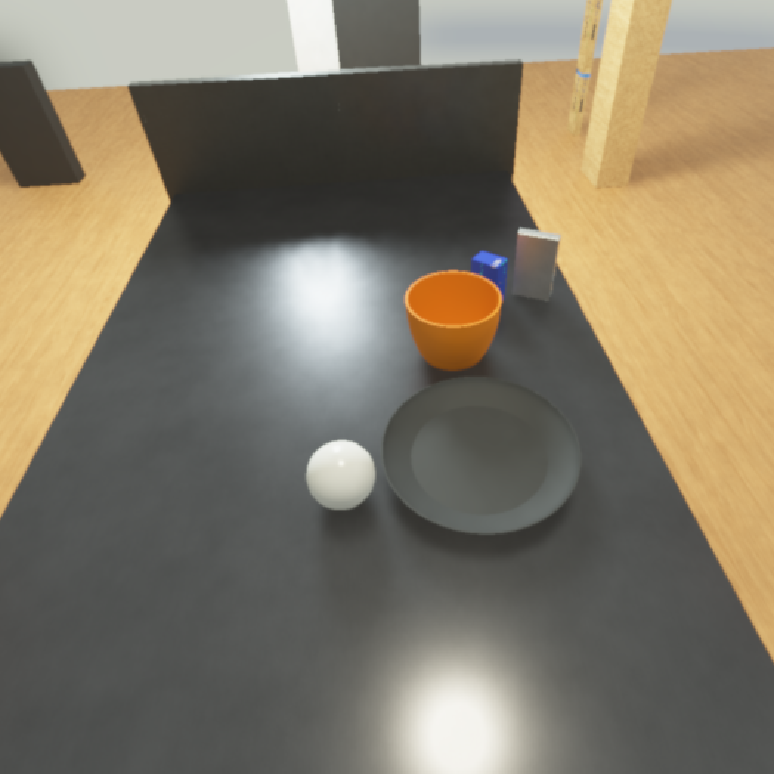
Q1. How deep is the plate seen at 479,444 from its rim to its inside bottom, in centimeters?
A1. 1.4 cm

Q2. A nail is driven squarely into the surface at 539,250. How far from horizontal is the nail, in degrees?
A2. 0°

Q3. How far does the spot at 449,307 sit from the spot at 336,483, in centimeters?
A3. 25.5 cm

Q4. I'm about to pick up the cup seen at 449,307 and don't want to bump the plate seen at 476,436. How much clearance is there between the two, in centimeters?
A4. 2.1 cm

